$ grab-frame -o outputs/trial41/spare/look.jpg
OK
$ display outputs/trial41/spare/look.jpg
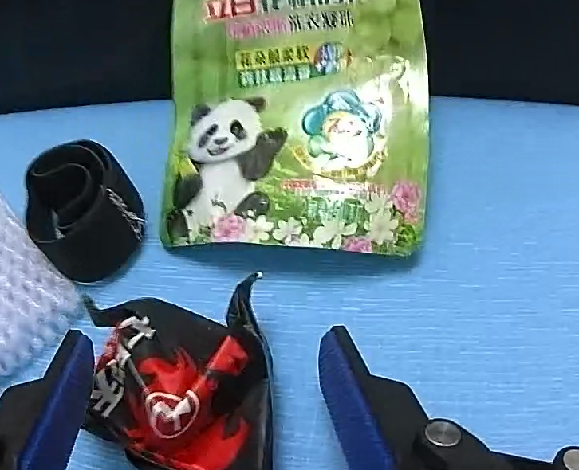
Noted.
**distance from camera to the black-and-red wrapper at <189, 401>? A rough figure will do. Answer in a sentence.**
I'd estimate 0.11 meters.

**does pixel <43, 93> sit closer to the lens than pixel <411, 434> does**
No

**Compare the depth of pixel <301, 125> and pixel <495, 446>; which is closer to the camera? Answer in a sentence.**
That's pixel <495, 446>.

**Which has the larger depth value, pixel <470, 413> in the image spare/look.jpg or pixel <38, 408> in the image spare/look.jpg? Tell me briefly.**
Pixel <470, 413> in the image spare/look.jpg, by depth.

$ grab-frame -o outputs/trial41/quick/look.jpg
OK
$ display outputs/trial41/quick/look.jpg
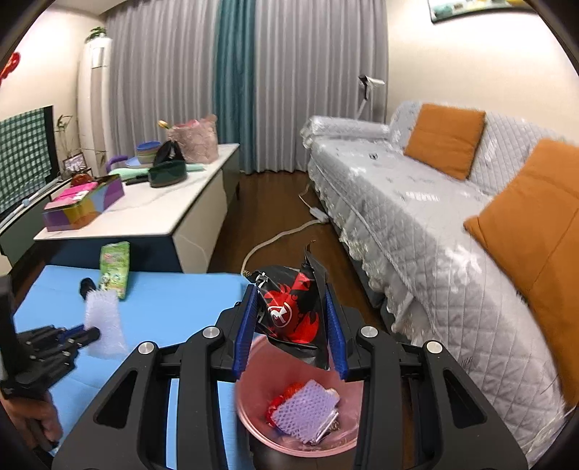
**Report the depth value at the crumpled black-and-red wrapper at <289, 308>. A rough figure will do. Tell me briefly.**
Looks like 0.11 meters.

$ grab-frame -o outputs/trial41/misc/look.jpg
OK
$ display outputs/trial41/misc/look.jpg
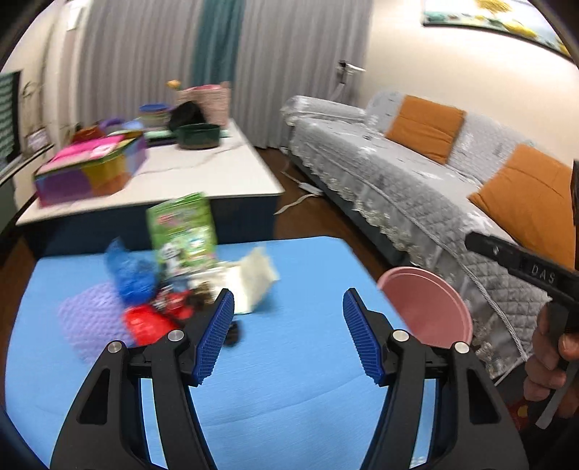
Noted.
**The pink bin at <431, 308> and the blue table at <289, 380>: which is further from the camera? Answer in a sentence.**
That's the pink bin.

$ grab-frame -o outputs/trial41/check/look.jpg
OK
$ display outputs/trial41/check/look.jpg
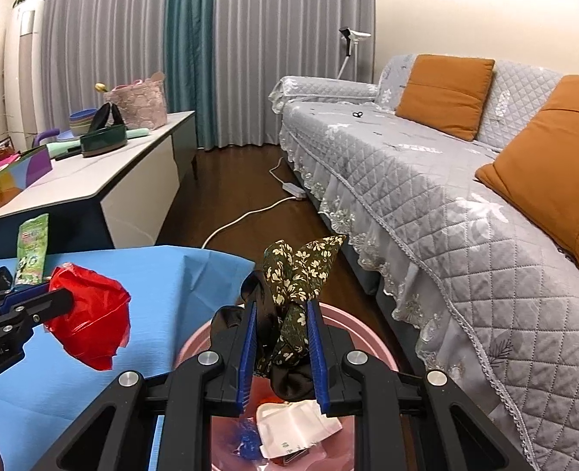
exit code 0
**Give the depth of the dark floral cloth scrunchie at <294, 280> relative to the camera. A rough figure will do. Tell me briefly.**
About 0.13 meters from the camera.

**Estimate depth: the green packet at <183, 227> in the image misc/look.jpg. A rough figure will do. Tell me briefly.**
About 0.32 meters.

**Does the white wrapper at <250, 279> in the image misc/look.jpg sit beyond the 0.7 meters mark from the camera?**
No

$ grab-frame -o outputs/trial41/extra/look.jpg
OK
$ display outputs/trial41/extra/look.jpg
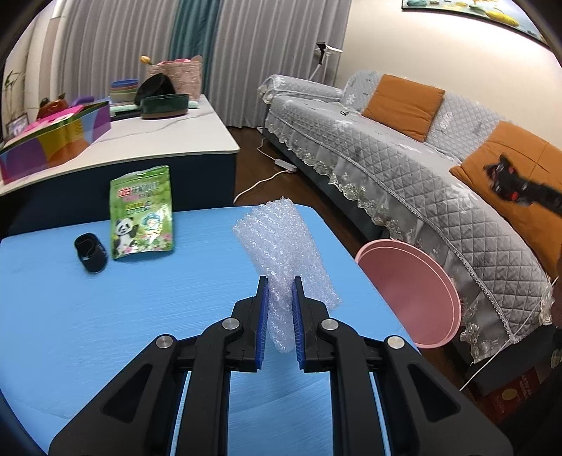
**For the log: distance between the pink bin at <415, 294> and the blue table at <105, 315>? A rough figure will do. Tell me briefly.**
roughly 0.58 meters

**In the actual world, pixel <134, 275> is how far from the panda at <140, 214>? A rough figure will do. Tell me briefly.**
0.09 meters

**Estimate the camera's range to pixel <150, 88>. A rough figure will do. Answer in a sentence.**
It's 0.49 meters away.

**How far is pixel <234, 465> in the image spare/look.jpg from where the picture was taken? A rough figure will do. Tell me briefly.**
Roughly 0.11 meters.

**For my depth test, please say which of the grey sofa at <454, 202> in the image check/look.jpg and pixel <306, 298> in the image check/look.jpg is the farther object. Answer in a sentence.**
The grey sofa at <454, 202> in the image check/look.jpg sits farther back.

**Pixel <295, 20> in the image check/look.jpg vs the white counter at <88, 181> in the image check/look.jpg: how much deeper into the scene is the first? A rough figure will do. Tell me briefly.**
Roughly 1.26 meters.

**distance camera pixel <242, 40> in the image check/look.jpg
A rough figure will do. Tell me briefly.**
Approximately 1.65 meters.

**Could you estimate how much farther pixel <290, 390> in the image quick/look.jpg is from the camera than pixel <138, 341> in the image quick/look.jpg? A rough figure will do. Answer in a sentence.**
That's about 0.17 meters.

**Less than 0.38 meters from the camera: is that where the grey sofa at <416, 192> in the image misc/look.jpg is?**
No

